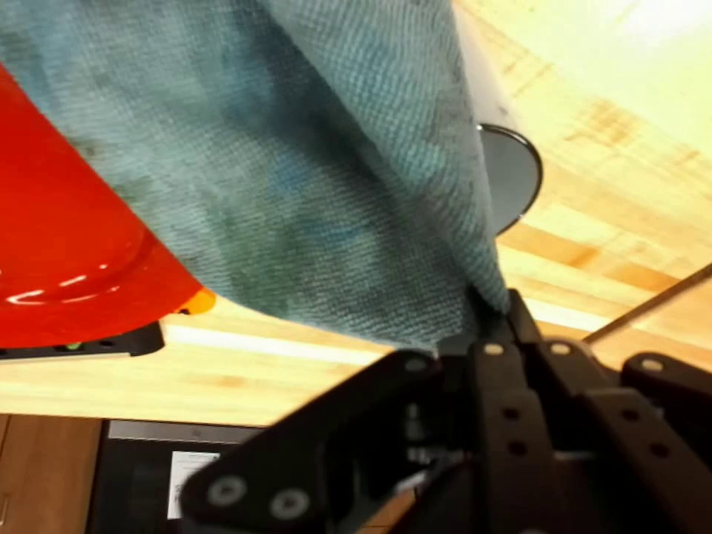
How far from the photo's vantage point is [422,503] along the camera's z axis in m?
0.08

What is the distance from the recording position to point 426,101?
0.441 ft

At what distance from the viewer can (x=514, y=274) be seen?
446mm

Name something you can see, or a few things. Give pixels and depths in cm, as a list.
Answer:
- plate [49,216]: 31.9 cm
- dark utensil [139,343]: 43.1 cm

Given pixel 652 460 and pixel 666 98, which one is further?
pixel 666 98

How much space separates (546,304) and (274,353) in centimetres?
25.9

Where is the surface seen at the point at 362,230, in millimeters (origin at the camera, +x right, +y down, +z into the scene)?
(2, -11, 169)

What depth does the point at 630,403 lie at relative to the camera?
95 millimetres

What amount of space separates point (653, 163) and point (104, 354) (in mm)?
420

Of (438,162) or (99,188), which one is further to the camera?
(99,188)

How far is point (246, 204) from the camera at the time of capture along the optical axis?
0.18 metres

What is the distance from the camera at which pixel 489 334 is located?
0.14m

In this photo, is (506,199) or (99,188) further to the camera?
(99,188)

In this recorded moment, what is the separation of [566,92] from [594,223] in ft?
0.47

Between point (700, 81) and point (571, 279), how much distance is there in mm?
206

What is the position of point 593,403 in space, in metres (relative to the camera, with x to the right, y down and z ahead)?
(0.043, 0.025, 0.096)

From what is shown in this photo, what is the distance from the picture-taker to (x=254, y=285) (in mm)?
181

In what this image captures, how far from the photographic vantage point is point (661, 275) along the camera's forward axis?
1.570 feet
